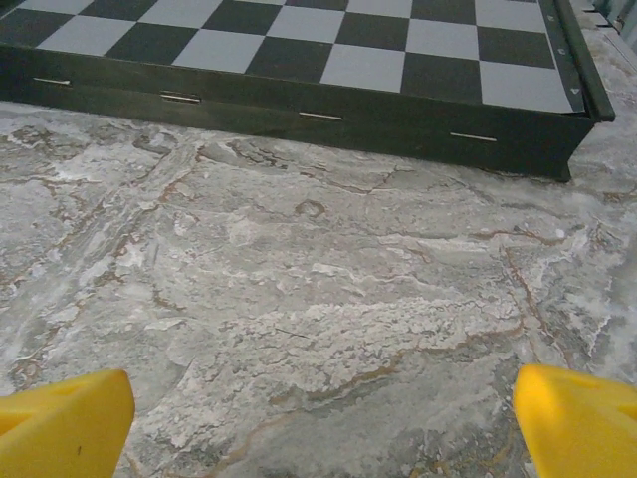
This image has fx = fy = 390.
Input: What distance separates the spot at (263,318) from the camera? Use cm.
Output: approx. 16.3 cm
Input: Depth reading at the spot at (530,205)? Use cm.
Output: approx. 20.2 cm
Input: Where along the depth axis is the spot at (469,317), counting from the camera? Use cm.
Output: approx. 16.4 cm
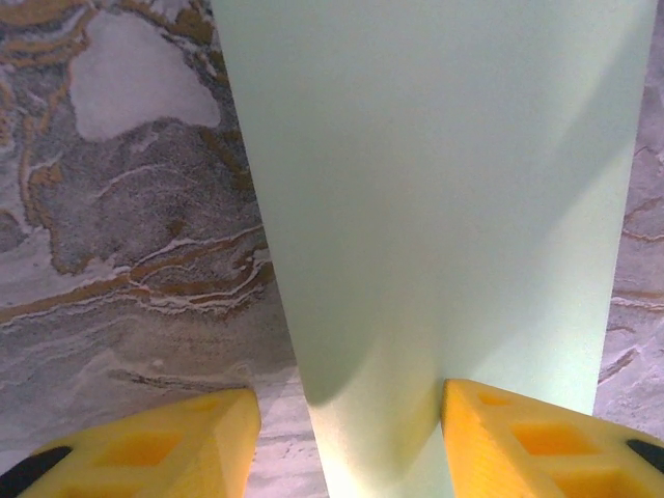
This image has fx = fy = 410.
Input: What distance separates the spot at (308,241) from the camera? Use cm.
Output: approx. 7.6 cm
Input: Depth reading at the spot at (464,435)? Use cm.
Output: approx. 7.8 cm
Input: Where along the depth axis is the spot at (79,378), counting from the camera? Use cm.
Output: approx. 7.7 cm
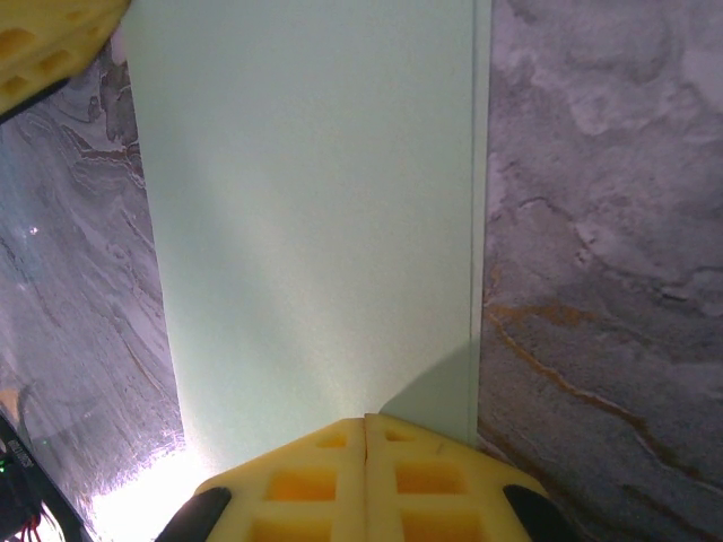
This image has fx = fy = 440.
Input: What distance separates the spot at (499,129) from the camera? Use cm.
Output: approx. 6.1 cm
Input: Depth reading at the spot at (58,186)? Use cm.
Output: approx. 17.0 cm
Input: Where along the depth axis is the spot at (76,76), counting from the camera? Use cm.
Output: approx. 13.7 cm
